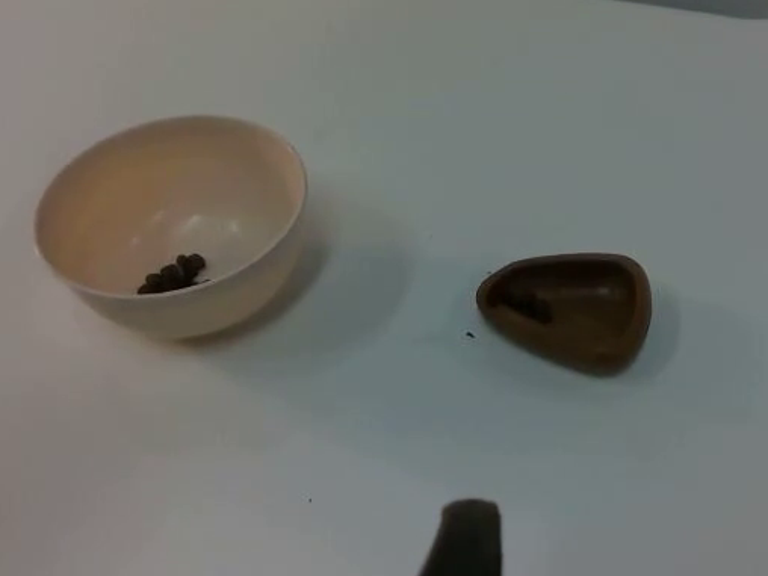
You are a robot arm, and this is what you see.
The bowl at 209,186 width, in millimetres? A rough figure will do. Write numbers in words. -> one hundred thirty-eight millimetres
what is distance of the bowl at 209,186 to the camera
I need it in millimetres. A rough figure will do. Write numbers in words. -> five hundred sixty-six millimetres
